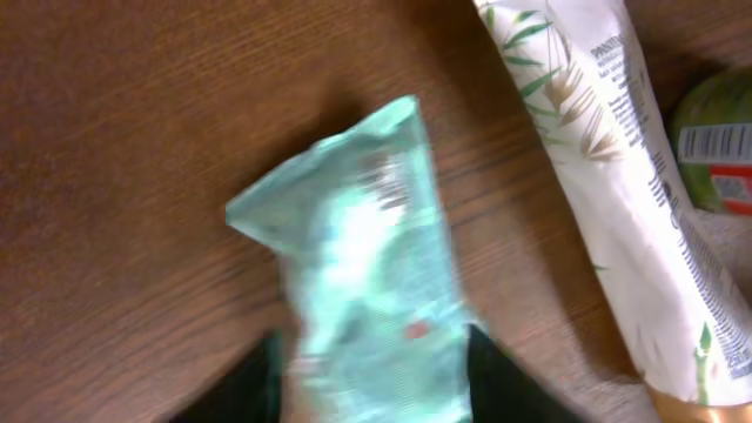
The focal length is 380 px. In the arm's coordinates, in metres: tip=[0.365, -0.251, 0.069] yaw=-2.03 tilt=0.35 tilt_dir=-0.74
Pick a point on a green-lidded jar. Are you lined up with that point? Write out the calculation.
Green-lidded jar: pixel (711, 122)
Spot straight below the gripper: (357, 267)
Gap right in the image ~ 0.143 m
Gap up in the image ~ 0.064 m
Image right, in the arm's axes = (cos(yaw), sin(yaw)) = (cos(-2.03), sin(-2.03)) = (-0.443, -0.896)
Image up, in the arm's axes = (-sin(yaw), cos(yaw)) = (0.896, -0.443)
Move = gap right * image right + gap up * image up = 0.143 * (-0.443, -0.896) + 0.064 * (0.896, -0.443) = (-0.006, -0.156) m
Target = tip + move = (0.365, -0.251) + (-0.006, -0.156) = (0.359, -0.407) m
Length of the move = sqrt((-0.006)**2 + (-0.156)**2) = 0.156 m
Lined up (within 0.02 m)? 0.156 >= 0.02, so no
